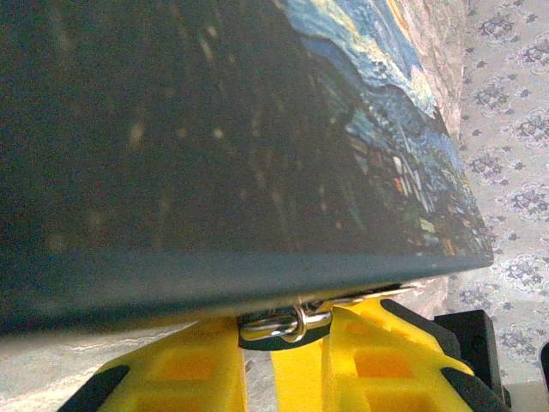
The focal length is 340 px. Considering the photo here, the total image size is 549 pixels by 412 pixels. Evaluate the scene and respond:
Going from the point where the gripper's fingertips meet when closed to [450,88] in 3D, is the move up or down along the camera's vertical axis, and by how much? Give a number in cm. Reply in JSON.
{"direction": "up", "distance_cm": 19.9}

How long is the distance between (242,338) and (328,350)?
2.0 centimetres

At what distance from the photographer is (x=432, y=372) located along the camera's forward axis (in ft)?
0.199

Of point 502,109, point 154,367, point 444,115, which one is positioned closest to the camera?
point 154,367

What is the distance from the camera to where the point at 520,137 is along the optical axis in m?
0.512

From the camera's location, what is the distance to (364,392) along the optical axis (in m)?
0.056

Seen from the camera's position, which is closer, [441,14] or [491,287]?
[441,14]

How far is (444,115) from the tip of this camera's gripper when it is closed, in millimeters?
460

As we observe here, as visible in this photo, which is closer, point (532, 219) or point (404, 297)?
point (404, 297)

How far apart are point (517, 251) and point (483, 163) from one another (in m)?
0.145

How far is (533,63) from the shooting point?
1.659ft

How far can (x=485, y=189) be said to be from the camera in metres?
0.538

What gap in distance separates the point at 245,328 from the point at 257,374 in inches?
6.08

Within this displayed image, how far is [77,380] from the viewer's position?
0.423ft

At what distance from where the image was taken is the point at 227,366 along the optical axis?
0.208 feet

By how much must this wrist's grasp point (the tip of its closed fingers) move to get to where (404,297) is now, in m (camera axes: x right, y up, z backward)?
(0.151, -0.071, -0.296)

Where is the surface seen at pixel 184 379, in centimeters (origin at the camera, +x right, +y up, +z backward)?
(-1.6, -3.1, -6.0)

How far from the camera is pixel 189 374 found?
0.212 ft

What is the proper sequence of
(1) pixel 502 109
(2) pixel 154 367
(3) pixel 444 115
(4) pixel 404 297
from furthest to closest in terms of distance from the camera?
1. (1) pixel 502 109
2. (3) pixel 444 115
3. (4) pixel 404 297
4. (2) pixel 154 367

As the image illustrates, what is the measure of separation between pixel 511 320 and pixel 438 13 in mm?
458

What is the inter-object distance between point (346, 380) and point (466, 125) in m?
0.611

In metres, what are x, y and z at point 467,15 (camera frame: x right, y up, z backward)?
(0.307, 0.298, -0.523)

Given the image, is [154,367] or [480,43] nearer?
[154,367]

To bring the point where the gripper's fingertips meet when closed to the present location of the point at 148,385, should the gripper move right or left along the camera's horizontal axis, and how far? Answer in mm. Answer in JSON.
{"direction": "left", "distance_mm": 24}

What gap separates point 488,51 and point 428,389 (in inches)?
25.65

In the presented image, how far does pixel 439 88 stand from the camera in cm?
43.0

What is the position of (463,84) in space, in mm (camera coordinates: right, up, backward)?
(325, 206, -567)
